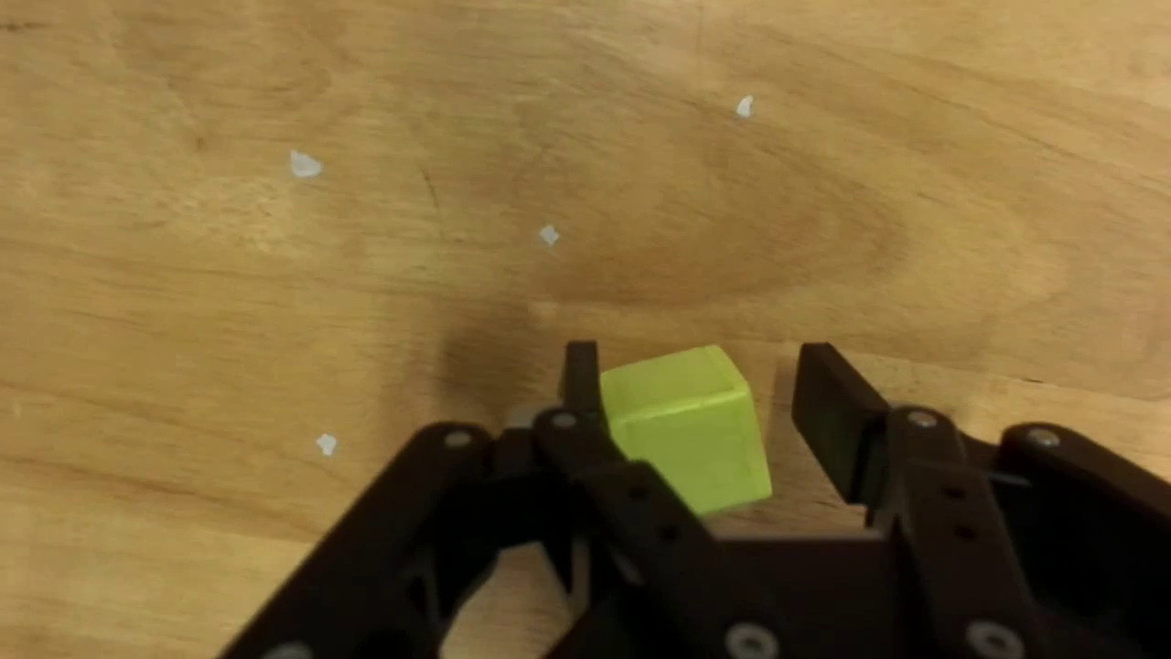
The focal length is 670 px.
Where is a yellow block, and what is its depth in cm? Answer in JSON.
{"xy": [677, 396], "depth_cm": 15.5}
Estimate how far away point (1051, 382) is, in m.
0.193
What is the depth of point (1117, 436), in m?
0.196
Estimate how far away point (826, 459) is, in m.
0.150
